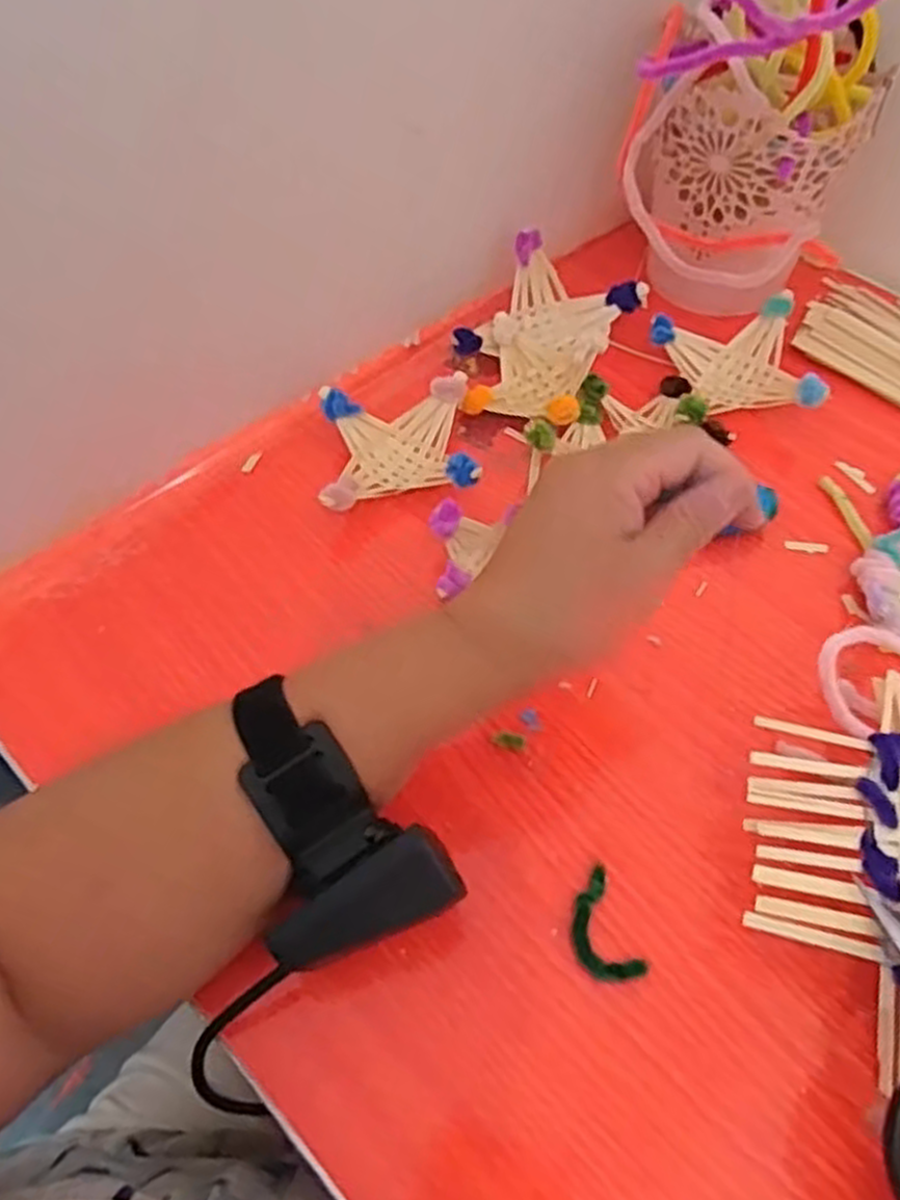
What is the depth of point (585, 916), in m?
0.332
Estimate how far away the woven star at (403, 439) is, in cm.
46.3
